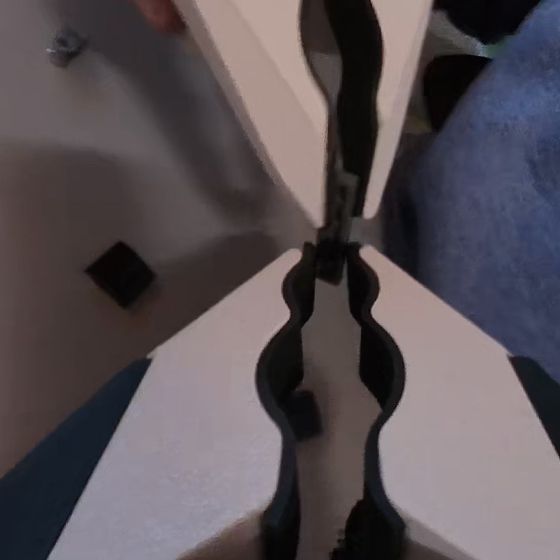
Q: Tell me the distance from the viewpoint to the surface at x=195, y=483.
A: 7.3 centimeters
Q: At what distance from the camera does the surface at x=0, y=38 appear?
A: 20.7 centimeters
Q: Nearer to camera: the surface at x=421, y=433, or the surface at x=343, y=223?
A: the surface at x=421, y=433
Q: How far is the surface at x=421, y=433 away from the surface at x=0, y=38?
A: 20.1 centimeters
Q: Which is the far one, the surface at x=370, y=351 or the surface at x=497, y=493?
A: the surface at x=370, y=351
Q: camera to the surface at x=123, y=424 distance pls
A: 8.4 centimeters
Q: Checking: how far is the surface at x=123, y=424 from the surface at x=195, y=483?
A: 1.7 centimeters
